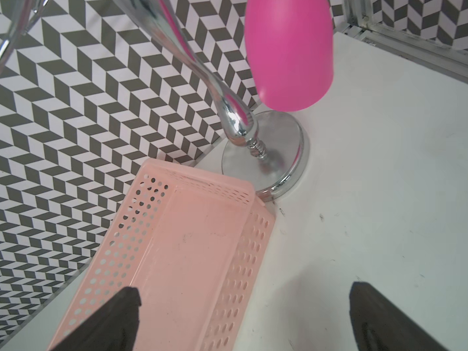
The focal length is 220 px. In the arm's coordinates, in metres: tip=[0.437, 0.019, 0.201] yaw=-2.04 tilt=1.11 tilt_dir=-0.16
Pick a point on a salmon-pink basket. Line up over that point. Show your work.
Salmon-pink basket: at (182, 248)
Going straight down, the gripper lands at: (330, 307)
Gap right in the image ≈ -0.213 m
Gap up in the image ≈ 0.079 m
Image right, in the arm's axes = (cos(yaw), sin(yaw)) = (cos(-2.04), sin(-2.04)) = (-0.452, -0.892)
Image up, in the arm's axes = (-sin(yaw), cos(yaw)) = (0.892, -0.452)
Move = gap right * image right + gap up * image up = -0.213 * (-0.452, -0.892) + 0.079 * (0.892, -0.452) = (0.167, 0.154) m
Goal = tip + move = (0.437, 0.019) + (0.167, 0.154) = (0.604, 0.173) m
Distance to move = sqrt(0.167^2 + 0.154^2) = 0.227 m
Lined up to begin with (within 0.02 m)? 0.227 >= 0.02, so no
